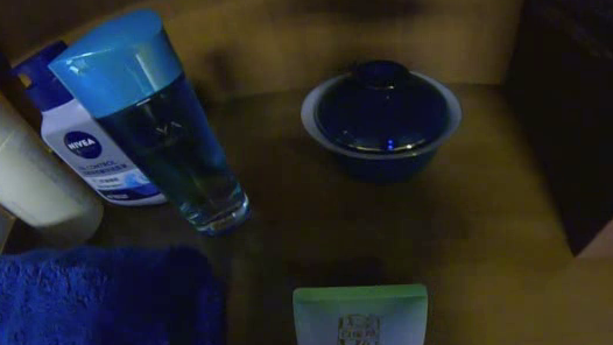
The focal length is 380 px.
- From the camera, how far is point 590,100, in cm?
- 14.1 cm or so.
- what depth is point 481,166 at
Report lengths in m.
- Close to 0.207 m.
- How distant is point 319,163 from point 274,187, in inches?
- Roughly 1.2 in.
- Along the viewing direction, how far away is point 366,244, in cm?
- 18.5 cm from the camera.
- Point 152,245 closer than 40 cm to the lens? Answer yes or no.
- yes
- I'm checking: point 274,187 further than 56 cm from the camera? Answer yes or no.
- no
